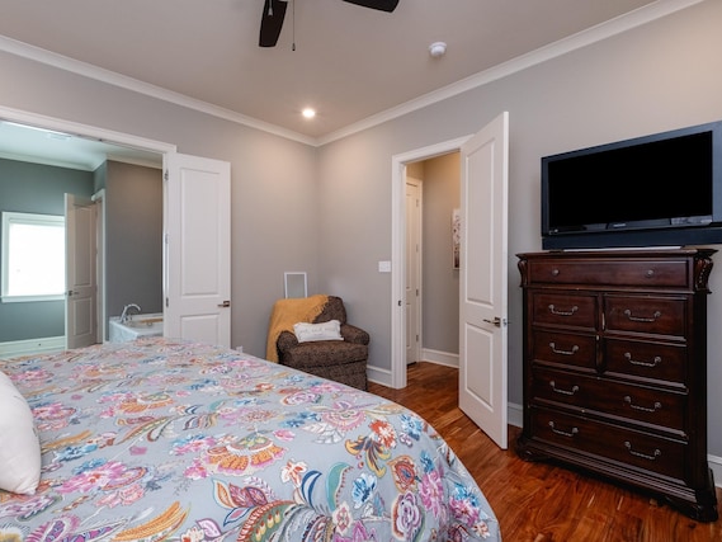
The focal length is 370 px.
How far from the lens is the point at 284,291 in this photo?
412 cm

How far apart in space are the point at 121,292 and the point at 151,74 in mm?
3036

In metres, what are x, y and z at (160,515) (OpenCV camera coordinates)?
(-0.39, 0.48, 0.70)

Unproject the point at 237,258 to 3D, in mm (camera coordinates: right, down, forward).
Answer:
(-1267, -130, 3715)

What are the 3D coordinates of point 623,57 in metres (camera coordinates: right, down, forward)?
(1.65, -1.35, 2.39)

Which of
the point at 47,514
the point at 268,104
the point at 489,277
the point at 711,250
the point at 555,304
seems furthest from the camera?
the point at 268,104

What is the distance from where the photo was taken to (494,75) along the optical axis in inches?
115

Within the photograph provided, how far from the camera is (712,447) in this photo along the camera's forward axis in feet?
7.06

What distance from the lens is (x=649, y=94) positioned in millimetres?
2321

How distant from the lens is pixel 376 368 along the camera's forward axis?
3892mm

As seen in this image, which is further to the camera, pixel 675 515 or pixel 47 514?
pixel 675 515

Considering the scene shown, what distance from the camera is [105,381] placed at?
4.82 feet

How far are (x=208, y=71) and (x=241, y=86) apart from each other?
306 millimetres

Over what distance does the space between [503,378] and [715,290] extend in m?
1.25

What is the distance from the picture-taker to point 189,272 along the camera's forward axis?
3.27m

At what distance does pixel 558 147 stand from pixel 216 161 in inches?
113

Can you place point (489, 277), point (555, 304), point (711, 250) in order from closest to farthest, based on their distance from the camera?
point (711, 250)
point (555, 304)
point (489, 277)

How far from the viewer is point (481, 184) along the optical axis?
2771 mm

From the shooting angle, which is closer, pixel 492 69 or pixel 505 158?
pixel 505 158

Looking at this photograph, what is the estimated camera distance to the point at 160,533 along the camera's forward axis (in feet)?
2.18

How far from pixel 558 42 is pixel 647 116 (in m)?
0.78

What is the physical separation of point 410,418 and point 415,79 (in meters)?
2.74
